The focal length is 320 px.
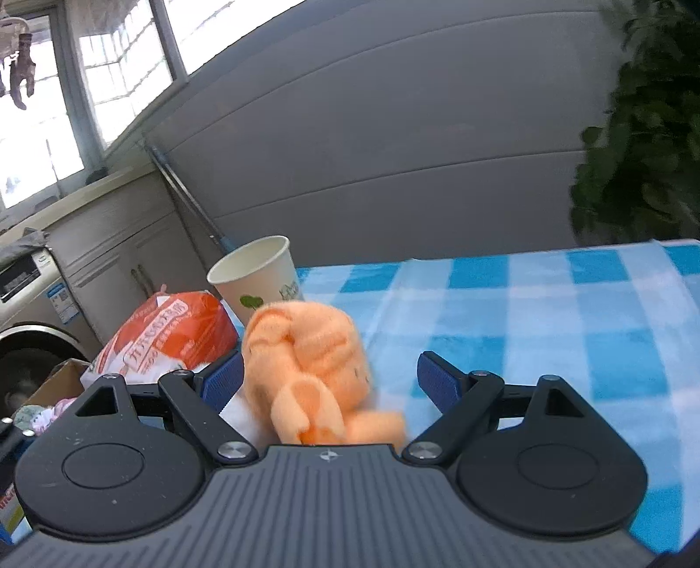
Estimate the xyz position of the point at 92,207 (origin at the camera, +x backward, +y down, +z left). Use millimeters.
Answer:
(-819, -226, 773)

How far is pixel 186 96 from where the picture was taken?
0.828m

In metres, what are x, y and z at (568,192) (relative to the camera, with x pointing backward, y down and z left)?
(-0.556, -0.187, -0.516)

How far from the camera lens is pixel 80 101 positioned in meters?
1.063

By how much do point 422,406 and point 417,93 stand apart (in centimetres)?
63.5

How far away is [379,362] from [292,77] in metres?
0.720

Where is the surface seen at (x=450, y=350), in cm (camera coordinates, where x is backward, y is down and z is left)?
(-22.4, 5.3, -8.7)

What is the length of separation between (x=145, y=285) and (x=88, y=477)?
1130mm

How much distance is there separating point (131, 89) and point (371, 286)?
1.282m

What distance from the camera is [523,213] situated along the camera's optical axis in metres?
0.635

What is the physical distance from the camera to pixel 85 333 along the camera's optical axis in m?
0.711

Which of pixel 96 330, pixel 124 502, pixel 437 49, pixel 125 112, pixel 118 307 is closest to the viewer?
pixel 124 502

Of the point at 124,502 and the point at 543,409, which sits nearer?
the point at 124,502

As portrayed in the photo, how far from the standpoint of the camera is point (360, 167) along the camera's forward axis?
0.748 meters

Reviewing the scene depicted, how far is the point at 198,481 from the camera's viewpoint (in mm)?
45

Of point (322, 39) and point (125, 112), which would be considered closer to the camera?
point (322, 39)

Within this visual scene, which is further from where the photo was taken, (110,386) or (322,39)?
(322,39)

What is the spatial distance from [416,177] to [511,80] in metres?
0.319

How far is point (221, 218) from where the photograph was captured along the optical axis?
103.0 centimetres

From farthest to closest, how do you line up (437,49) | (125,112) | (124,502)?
(125,112), (437,49), (124,502)

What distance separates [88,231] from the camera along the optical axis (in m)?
0.810

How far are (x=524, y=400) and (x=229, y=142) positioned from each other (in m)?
0.961

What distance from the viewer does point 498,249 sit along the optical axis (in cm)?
70.7
